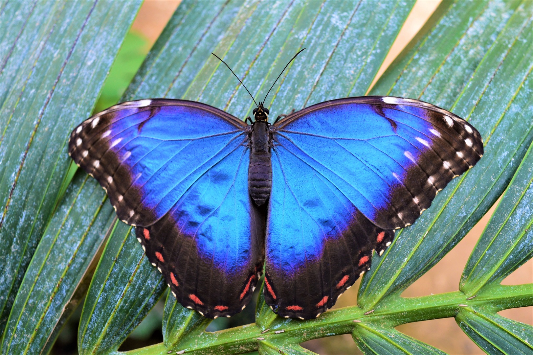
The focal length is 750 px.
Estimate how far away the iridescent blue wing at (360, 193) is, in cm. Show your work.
Edges: (268, 304), (459, 116)
Actual size: about 7.9 cm
Size in pixels = sqrt((459 - 268)^2 + (304 - 116)^2) = 268 px
Depth = focal length * actual size / size in pixels = 750 * 7.9 / 268 = 22.1 cm
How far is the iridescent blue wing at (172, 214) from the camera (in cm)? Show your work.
Edges: (101, 111), (245, 305)
Actual size: about 7.6 cm
Size in pixels = sqrt((245 - 101)^2 + (305 - 111)^2) = 242 px
Depth = focal length * actual size / size in pixels = 750 * 7.6 / 242 = 23.6 cm
